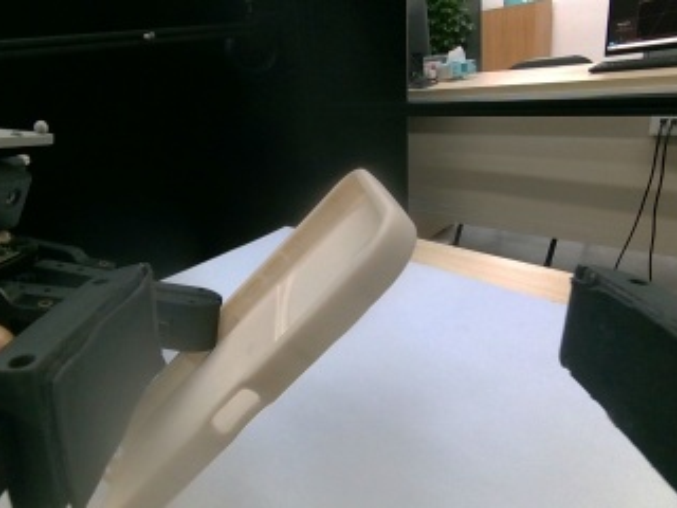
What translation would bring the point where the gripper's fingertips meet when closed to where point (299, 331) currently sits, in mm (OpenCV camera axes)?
(-14, 15, 11)

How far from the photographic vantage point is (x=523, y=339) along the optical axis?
1.226ft

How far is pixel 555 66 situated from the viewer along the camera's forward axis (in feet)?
6.083

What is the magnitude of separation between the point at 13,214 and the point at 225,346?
11.7 centimetres

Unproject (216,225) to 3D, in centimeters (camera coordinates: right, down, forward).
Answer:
(-41.5, -9.7, 154.9)

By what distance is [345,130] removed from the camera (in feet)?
4.865

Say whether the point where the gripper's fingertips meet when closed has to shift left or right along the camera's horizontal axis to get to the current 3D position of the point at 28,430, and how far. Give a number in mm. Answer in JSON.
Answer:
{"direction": "left", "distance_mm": 43}

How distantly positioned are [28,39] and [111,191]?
1.361ft

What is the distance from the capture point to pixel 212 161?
1491mm

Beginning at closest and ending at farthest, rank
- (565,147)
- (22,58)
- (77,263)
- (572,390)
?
(77,263), (572,390), (22,58), (565,147)

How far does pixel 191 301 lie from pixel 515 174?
1509 millimetres

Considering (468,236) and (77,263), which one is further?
(468,236)

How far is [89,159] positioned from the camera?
4.005 ft

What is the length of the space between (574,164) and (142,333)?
152.4 centimetres

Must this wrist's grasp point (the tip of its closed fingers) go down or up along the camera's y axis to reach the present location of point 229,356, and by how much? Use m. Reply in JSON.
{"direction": "down", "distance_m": 0.032}

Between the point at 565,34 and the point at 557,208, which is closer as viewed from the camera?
the point at 557,208

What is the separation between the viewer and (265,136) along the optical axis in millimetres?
1614

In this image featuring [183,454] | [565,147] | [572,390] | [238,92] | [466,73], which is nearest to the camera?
[183,454]

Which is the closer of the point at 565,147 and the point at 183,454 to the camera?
the point at 183,454

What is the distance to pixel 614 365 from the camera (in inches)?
3.27

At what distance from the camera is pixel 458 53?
5.923 feet

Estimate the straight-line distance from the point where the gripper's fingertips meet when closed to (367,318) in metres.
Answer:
0.327

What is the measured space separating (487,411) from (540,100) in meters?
0.945

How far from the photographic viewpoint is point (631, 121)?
125.2cm

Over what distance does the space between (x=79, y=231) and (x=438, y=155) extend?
120.9cm

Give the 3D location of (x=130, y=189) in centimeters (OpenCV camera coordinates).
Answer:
(-61.2, -19.0, 131.9)

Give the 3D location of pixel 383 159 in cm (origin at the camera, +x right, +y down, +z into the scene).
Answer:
(14.0, -29.3, 143.9)
